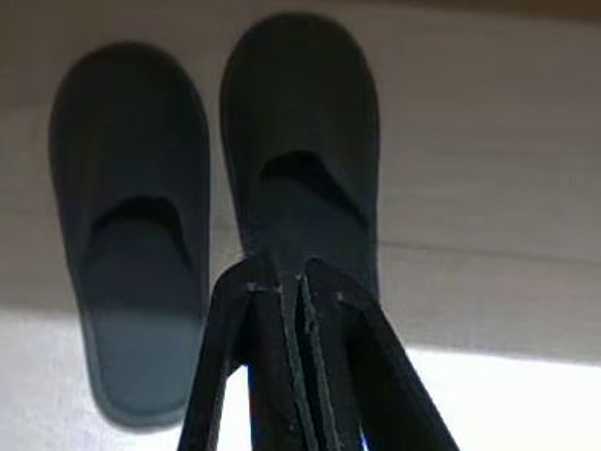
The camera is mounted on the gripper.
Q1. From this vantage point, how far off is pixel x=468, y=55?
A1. About 752 millimetres

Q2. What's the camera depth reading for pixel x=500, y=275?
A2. About 695 millimetres

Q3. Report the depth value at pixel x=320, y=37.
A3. About 717 millimetres

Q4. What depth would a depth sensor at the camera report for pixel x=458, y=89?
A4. About 742 millimetres

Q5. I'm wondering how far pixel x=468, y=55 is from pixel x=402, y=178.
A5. About 110 millimetres

